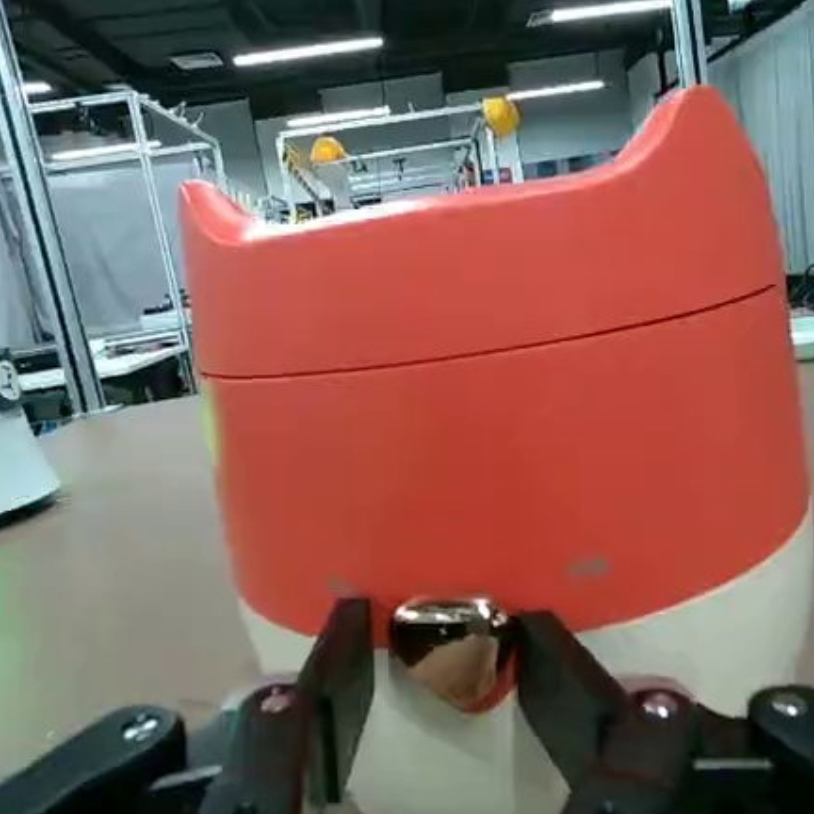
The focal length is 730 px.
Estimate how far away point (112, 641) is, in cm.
37.9
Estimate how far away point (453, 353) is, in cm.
14.2
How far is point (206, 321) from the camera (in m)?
0.172
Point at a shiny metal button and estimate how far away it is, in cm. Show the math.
Pixel: (449, 639)
Edge pixels: (451, 600), (451, 703)
Span in pixels = 703 - 600 = 103 px
Real span ≈ 2.2 cm
Depth = focal length × real span / span in pixels = 730 × 2.2 / 103 = 15.6 cm
